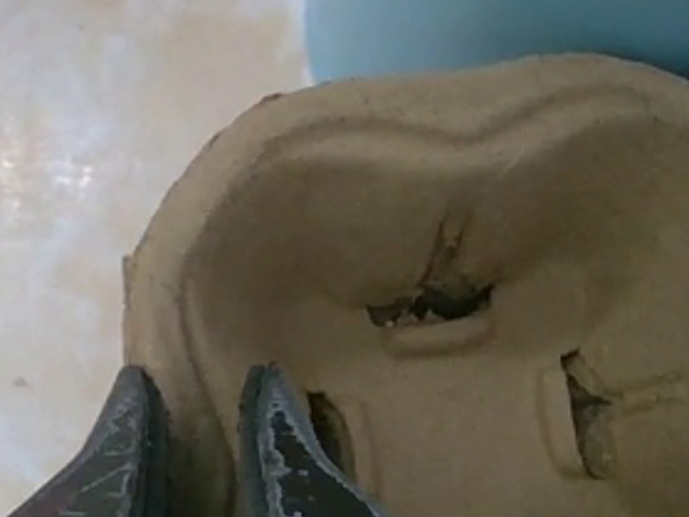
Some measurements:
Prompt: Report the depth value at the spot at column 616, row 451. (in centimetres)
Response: about 16.4 centimetres

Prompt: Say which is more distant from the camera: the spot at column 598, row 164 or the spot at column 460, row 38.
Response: the spot at column 460, row 38

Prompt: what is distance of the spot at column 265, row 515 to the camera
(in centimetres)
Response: about 10.1 centimetres

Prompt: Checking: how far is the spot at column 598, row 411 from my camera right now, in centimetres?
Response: about 16.7 centimetres

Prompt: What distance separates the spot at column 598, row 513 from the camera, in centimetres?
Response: about 16.4 centimetres

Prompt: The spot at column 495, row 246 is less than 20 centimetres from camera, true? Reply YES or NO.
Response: YES

